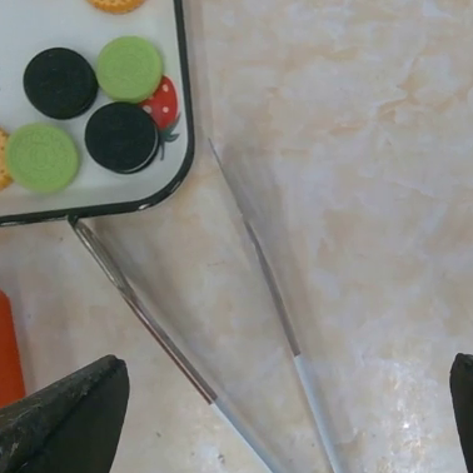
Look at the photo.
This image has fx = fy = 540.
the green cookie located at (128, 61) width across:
4 cm.
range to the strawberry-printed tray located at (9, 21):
37 cm.
